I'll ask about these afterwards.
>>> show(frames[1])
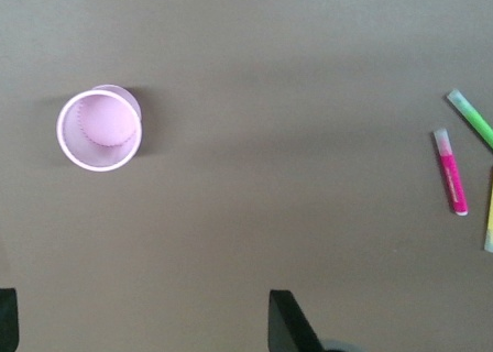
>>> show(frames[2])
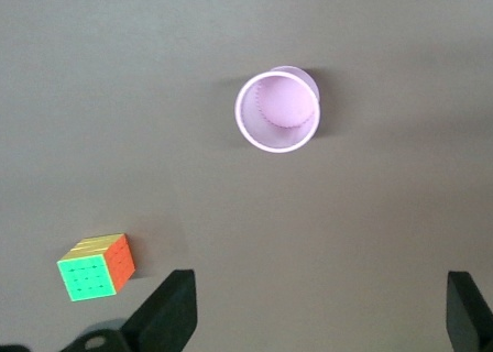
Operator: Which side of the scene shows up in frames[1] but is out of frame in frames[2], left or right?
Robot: Right.
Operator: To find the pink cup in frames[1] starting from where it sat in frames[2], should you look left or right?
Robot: Left.
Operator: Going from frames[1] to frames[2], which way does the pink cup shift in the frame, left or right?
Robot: Right.
